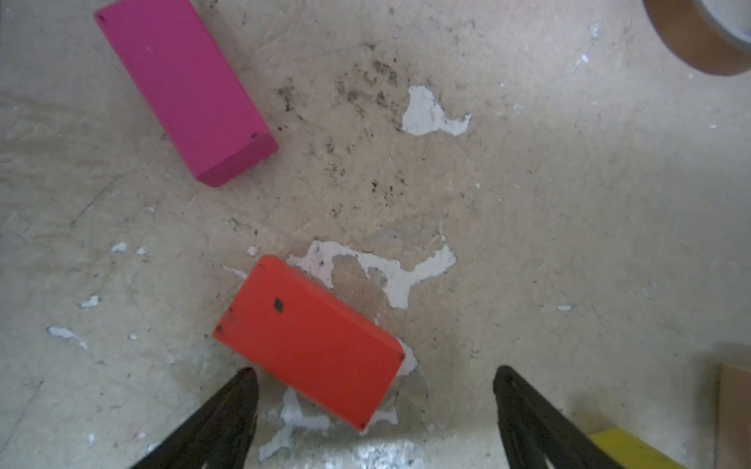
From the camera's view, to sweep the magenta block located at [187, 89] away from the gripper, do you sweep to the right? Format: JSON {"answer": "no"}
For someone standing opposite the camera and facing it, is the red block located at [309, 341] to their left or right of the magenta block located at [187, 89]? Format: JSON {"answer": "left"}
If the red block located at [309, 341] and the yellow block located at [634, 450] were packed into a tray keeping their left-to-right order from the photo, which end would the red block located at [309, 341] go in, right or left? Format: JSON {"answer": "left"}
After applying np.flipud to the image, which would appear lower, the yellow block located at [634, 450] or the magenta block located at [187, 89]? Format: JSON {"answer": "the magenta block"}
